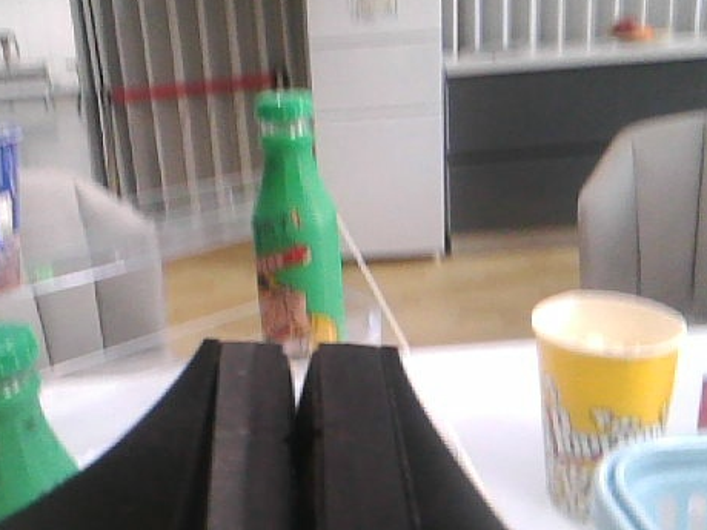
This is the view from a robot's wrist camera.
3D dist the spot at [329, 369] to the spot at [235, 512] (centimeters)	3.0
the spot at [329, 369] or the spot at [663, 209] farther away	spot at [663, 209]
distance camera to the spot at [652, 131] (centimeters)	177.4
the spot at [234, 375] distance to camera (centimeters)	10.8
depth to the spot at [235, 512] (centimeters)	8.0
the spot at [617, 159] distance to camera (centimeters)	175.7
